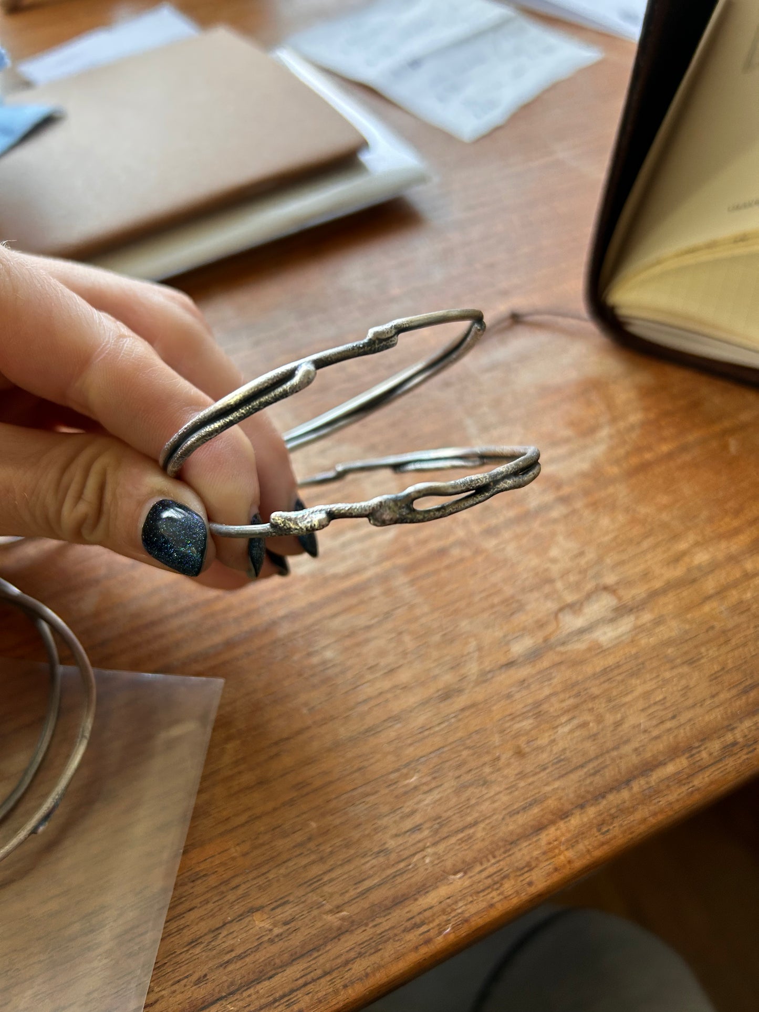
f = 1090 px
At what distance from the camera does the white paper at (x=486, y=76) appear, in mm? Use a full sentence. The range from the camera to the white paper at (x=486, y=76) is 589 mm.
